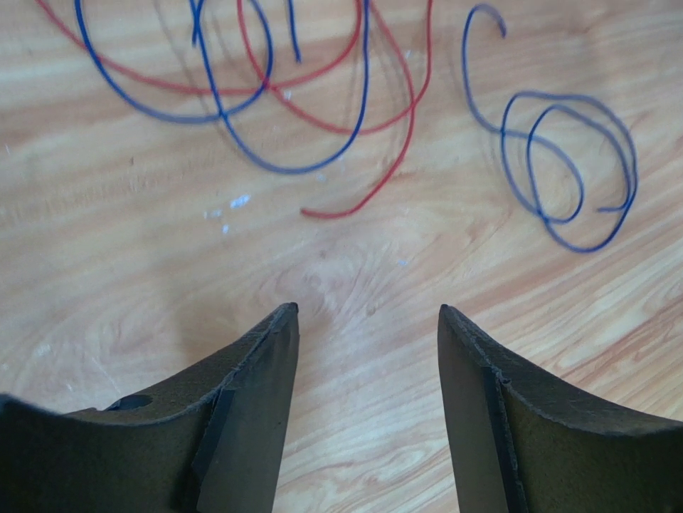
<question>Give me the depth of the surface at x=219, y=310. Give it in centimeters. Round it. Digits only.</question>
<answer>19</answer>
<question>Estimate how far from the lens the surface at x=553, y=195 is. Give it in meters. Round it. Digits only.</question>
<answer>0.25</answer>
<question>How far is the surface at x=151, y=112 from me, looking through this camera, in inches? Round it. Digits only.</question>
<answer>8</answer>
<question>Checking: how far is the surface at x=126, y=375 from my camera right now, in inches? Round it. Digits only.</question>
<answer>7</answer>
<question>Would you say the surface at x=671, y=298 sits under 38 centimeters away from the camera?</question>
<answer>yes</answer>
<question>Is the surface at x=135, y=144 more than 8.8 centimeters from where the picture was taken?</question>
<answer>yes</answer>
